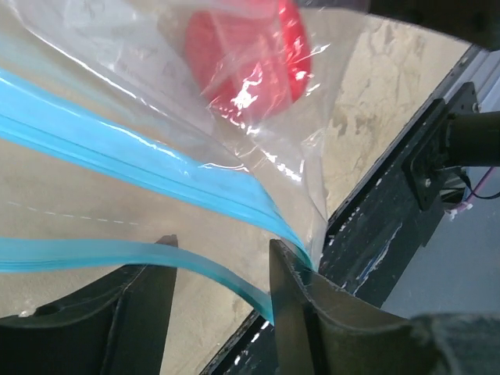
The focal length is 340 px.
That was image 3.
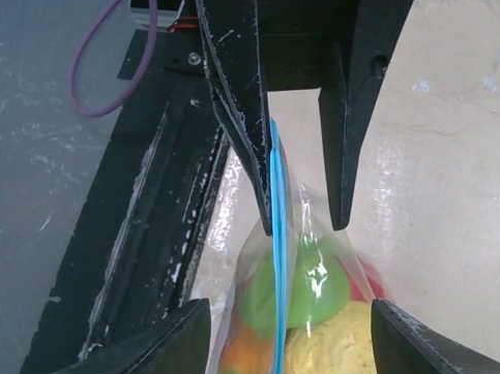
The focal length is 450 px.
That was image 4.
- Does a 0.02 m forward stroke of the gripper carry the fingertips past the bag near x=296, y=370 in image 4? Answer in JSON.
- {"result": false}
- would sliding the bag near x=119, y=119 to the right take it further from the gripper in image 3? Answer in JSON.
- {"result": false}
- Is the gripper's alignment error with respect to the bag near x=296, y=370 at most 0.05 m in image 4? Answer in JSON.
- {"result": false}
